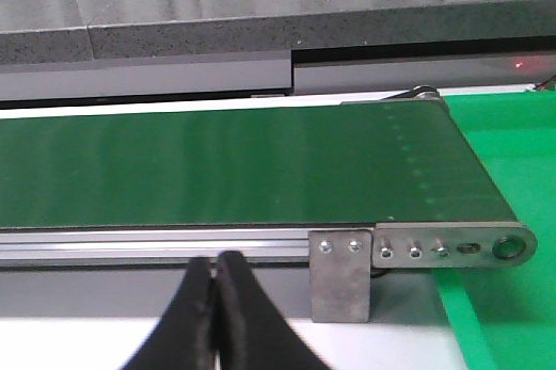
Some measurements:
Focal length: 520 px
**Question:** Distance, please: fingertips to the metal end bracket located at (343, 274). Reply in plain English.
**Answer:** Distance from the fingertips to the metal end bracket located at (343, 274): 0.197m.

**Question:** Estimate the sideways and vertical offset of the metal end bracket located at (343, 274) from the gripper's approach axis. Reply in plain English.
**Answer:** You'd move 0.070m right and 0.098m down.

